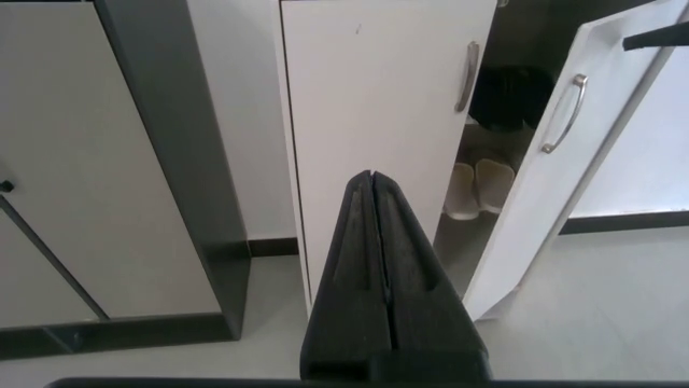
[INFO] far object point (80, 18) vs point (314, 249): point (314, 249)
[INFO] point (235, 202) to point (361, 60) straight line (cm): 52.7
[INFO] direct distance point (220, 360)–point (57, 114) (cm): 57.6
